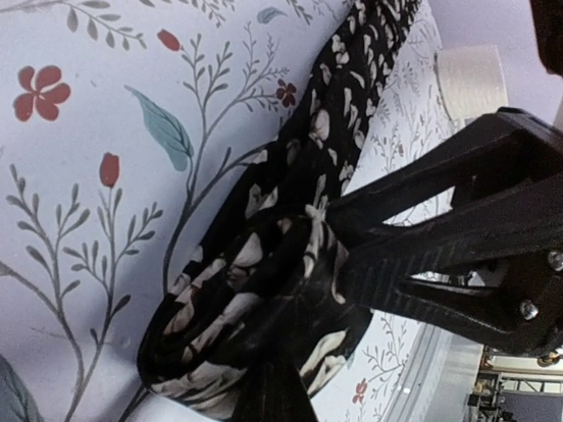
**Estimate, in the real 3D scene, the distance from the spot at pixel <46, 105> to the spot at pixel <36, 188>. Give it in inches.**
0.9in

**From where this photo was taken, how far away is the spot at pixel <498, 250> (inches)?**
3.1in

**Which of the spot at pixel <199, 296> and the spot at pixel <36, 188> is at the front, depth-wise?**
the spot at pixel <36, 188>

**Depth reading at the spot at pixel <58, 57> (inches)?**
2.9in

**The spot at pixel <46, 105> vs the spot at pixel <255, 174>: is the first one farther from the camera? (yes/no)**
no

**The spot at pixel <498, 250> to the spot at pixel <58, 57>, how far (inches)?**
5.0in

